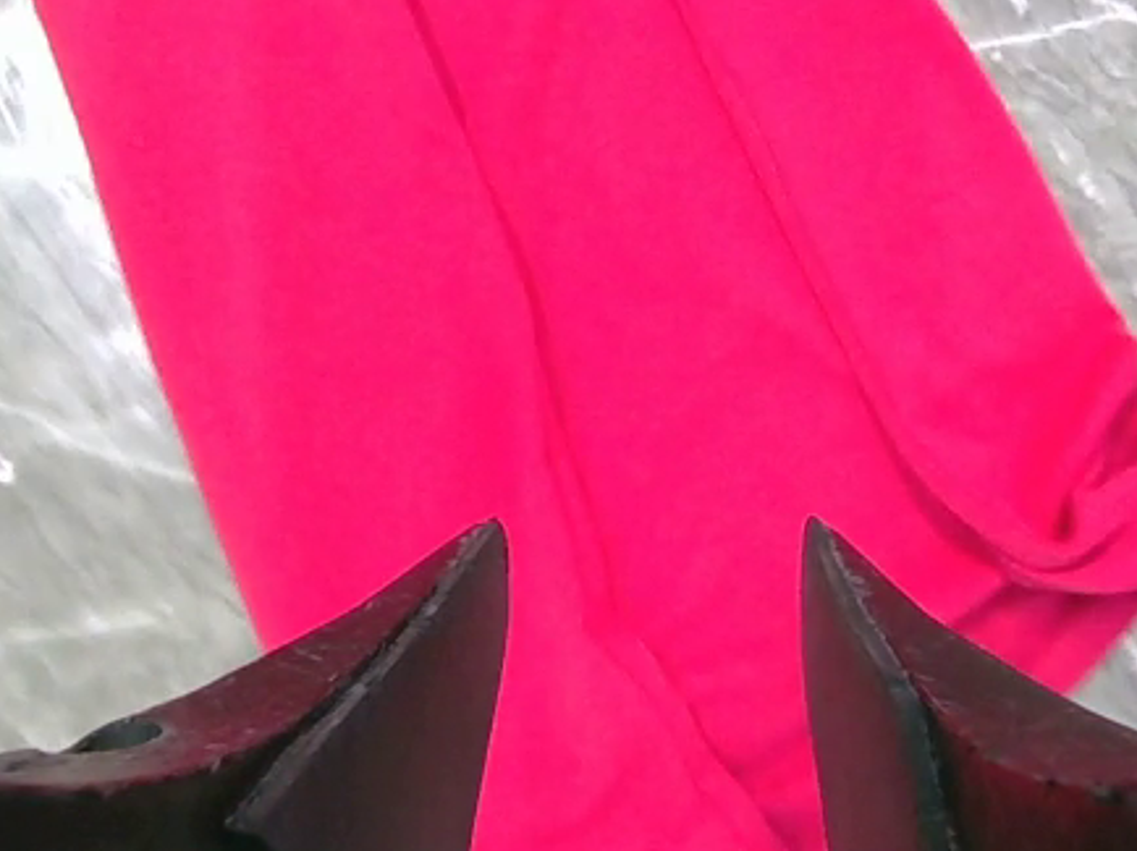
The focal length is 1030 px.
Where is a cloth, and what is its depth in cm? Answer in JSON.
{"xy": [569, 187], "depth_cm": 28.4}
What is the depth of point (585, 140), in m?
0.28
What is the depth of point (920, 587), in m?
0.29
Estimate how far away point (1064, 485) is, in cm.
29.1
